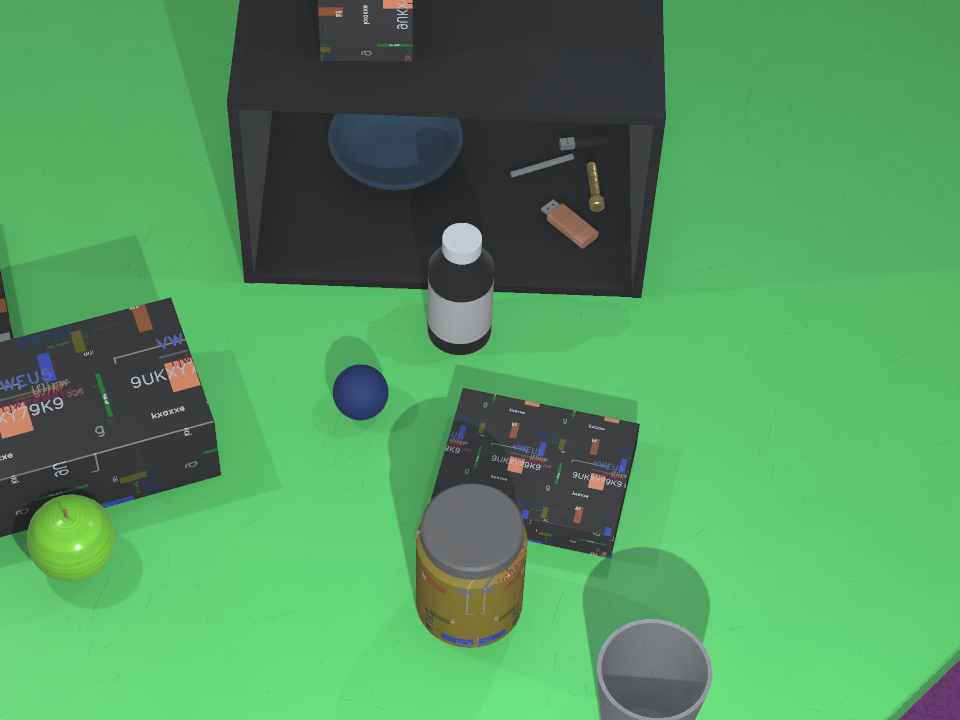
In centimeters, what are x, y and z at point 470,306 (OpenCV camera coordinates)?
(-0.7, -4.1, 172.1)

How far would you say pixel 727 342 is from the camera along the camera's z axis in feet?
5.855

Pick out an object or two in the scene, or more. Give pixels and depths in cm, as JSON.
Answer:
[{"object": "jar", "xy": [470, 565], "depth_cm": 153.2}]

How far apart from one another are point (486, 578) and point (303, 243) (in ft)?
1.306

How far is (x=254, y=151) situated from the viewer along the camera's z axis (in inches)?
69.51

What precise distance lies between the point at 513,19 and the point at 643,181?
15.9 centimetres

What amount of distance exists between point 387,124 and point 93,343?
0.353 meters

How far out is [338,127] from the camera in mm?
1871

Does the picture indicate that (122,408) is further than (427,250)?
No

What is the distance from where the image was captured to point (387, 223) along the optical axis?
6.024ft

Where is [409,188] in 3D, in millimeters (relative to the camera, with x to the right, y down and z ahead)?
(-57, -140, 1833)

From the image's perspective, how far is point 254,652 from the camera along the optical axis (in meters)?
1.613

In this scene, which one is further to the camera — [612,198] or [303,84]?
[612,198]

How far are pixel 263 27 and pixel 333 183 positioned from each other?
21.3 cm

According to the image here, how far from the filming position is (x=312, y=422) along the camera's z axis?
68.10 inches

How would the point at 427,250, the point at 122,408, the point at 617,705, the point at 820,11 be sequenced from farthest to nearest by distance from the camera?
the point at 820,11 → the point at 427,250 → the point at 122,408 → the point at 617,705

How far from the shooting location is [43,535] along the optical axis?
160.3 centimetres

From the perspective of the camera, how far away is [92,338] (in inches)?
66.16
